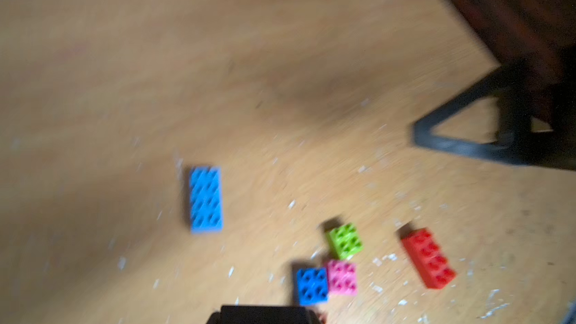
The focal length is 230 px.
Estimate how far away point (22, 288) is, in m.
0.20
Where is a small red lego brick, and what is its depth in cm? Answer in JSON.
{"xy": [424, 251], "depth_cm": 28.1}
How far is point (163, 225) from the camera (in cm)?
24.3
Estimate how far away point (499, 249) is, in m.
0.34
